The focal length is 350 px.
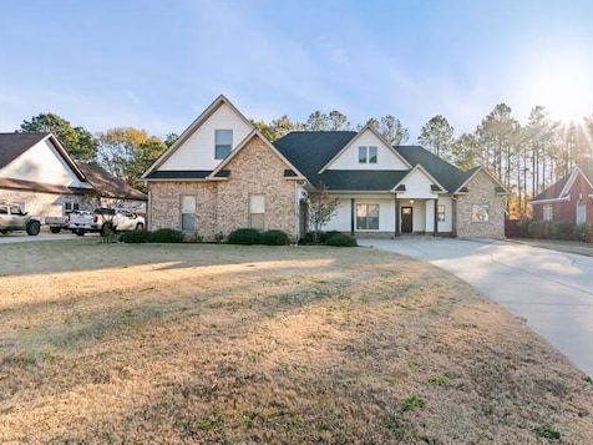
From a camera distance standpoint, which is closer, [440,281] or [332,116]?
[440,281]

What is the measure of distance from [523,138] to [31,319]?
46150 millimetres

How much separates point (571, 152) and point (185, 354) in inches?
1905

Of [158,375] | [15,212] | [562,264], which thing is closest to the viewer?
[158,375]

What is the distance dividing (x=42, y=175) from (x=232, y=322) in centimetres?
3144

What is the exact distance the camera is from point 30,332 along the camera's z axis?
456cm

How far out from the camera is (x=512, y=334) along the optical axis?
4366 millimetres

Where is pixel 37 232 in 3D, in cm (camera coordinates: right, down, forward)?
(-1702, 69, 2424)

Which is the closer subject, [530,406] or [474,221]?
[530,406]

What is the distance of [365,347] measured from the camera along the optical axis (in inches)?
155

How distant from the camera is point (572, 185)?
1025 inches

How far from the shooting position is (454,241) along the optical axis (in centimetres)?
2134

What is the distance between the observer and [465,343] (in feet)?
13.3

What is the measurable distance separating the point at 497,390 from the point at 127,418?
3.06 metres

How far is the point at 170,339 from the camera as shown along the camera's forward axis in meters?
4.21

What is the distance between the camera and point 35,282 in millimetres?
7766

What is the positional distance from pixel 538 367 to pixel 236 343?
329cm

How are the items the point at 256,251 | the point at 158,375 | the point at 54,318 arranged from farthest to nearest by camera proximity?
the point at 256,251
the point at 54,318
the point at 158,375

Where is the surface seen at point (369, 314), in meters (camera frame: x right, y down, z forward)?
(1.12, 1.41, 5.21)

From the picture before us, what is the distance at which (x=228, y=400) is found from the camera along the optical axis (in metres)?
2.83

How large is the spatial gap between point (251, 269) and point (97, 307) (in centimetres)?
425

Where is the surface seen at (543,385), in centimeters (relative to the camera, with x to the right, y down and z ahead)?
(230, 152, 304)

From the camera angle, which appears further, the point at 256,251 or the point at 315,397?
the point at 256,251
